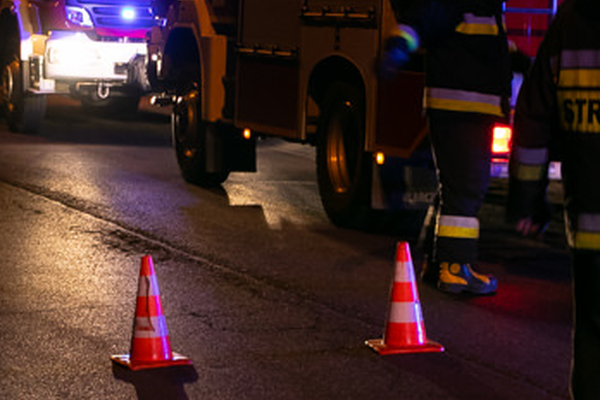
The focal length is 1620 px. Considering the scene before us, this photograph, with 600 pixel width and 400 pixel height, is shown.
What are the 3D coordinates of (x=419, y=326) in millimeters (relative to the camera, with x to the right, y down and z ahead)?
(556, 588, 7690)

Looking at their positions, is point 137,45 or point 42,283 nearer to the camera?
point 42,283

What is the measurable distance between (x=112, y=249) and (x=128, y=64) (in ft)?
25.5

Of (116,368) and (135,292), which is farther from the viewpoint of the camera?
(135,292)

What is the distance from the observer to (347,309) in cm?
871

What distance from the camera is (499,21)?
8.95 meters

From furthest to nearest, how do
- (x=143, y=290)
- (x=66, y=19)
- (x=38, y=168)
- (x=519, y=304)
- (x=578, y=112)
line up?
(x=66, y=19) > (x=38, y=168) > (x=519, y=304) > (x=143, y=290) > (x=578, y=112)

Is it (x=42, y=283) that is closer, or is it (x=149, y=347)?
(x=149, y=347)

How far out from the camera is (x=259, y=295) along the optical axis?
357 inches

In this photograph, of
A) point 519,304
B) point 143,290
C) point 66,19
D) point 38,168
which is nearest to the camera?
point 143,290

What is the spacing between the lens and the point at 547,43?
5614 millimetres

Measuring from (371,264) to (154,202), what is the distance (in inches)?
120

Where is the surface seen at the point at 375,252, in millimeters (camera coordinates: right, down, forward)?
(482, 337, 10598)

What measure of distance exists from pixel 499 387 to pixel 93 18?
11421 mm

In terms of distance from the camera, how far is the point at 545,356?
767cm

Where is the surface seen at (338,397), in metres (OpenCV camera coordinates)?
(0.16, 0.82, 6.85)

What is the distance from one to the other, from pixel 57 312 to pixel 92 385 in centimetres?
160

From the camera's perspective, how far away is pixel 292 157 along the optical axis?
16.7 metres

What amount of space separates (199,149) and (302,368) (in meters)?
6.16

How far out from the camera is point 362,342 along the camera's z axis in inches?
311

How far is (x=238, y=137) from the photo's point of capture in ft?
43.7

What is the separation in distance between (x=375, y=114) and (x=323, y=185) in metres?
1.11

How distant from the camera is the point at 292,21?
39.0 ft
